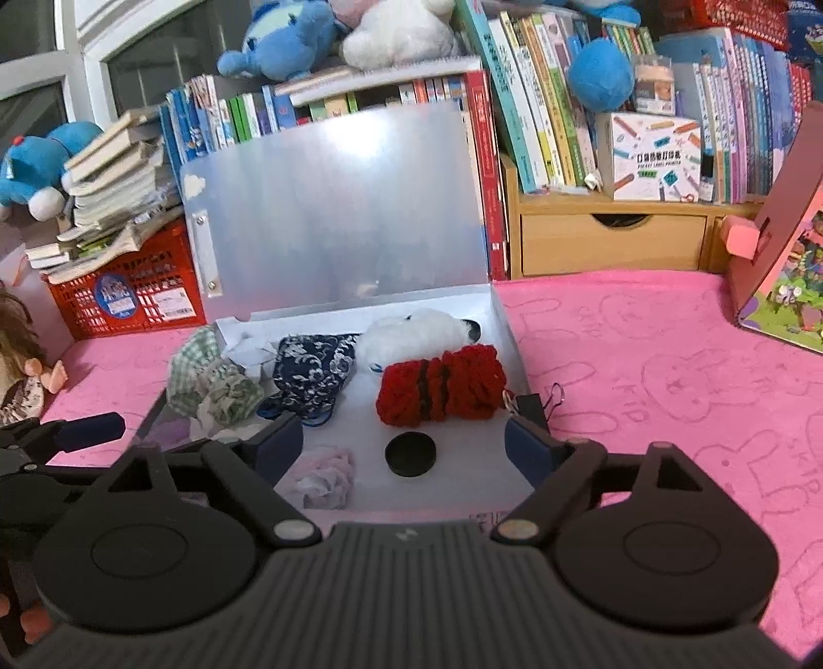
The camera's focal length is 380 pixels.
Is the pale pink scrunchie down or up from the red crate at (123, 293), going by the image?
down
hey, in this photo is the shallow white box at (507, 330) on the left or right side of the red crate at (123, 293)?
right
On screen, is the pale pink scrunchie positioned down or up compared with the navy floral pouch?
down
When the green checked cloth at (206, 380) is moved to the black disc, does it go right or left in the photo?
right
Is the measured width of the black disc below 5 cm? (yes/no)
yes
What should the robot do to move the navy floral pouch at (314, 370) to where the shallow white box at (507, 330) is? Give the distances along the camera's left/right, up/down and forward/back. Use centimetres. Count right and down and forward as positive.
15.1, -3.2, 0.4
